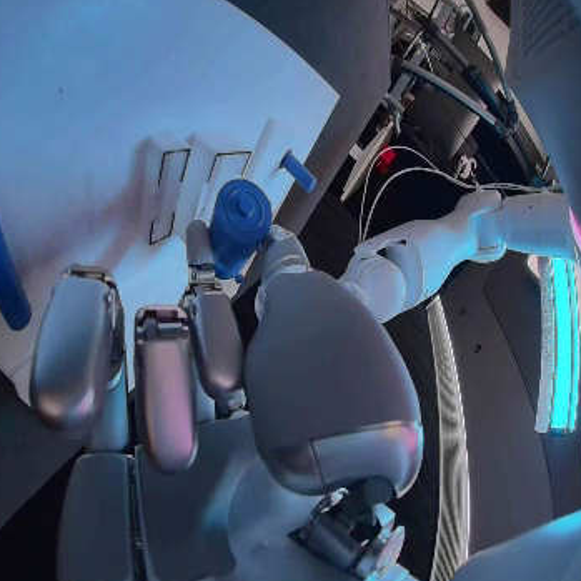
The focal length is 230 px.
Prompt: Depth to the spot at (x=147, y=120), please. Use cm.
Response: Close to 8.0 cm.

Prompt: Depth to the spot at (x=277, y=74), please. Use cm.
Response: Close to 14.0 cm.

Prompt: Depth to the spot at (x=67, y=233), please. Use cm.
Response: Close to 7.1 cm.

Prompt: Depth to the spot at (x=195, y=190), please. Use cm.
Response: Close to 12.7 cm.

